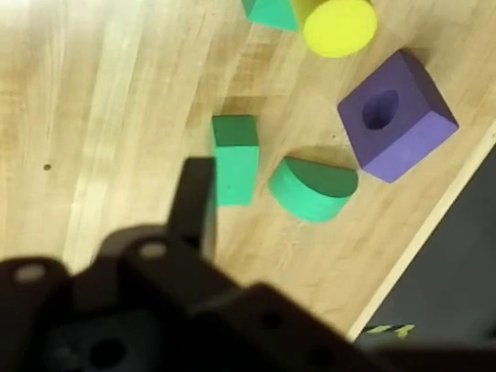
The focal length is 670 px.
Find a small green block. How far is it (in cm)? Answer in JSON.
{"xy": [235, 130], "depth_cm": 55.6}
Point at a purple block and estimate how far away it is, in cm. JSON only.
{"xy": [393, 112], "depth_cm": 55.0}
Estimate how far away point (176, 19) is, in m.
0.49
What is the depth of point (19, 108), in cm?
51.5
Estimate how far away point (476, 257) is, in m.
2.61
